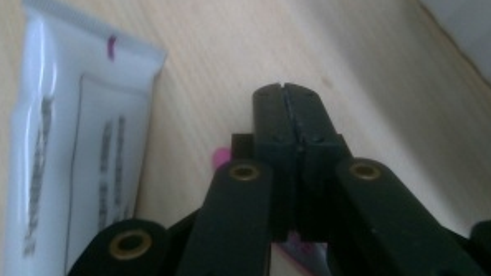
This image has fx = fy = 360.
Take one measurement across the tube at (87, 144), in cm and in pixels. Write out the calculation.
Real size: about 3.4 cm
Edge pixels: (10, 137), (145, 150)
Apparent size = sqrt((145 - 10)^2 + (150 - 137)^2) = 136 px
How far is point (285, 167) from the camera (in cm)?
7.6
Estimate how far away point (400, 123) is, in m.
0.117
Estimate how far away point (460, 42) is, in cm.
12.2
